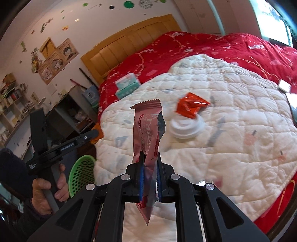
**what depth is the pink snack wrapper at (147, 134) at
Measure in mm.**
About 107 millimeters

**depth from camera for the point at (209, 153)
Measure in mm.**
About 200 millimeters

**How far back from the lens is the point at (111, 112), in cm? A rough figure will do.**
About 55 centimeters

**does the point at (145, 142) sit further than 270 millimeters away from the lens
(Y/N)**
N

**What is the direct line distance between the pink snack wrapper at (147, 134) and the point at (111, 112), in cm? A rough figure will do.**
About 49 centimeters

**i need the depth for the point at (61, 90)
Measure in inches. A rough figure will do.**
About 61 inches

